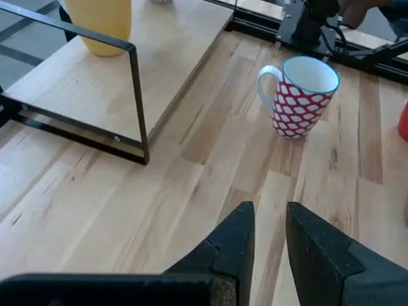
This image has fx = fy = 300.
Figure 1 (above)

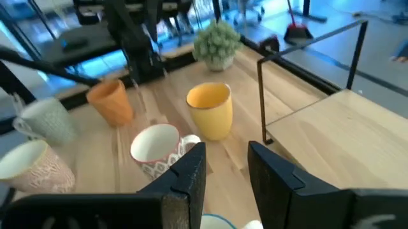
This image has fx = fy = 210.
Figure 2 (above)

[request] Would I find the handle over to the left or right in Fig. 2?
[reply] left
